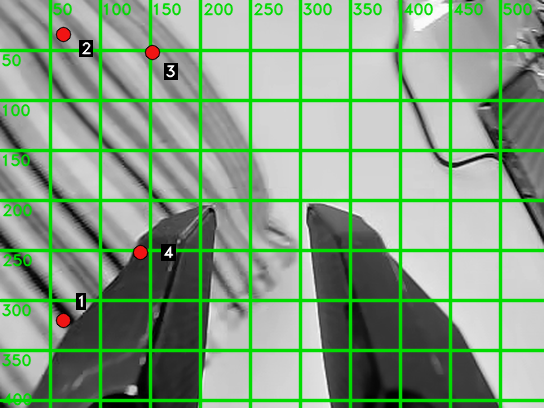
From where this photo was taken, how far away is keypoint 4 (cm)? About 7.3 cm
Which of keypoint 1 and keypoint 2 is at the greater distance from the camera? Keypoint 2
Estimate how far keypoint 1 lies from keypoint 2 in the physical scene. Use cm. About 9.4 cm
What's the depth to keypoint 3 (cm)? About 15.1 cm
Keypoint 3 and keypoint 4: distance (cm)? About 10.6 cm
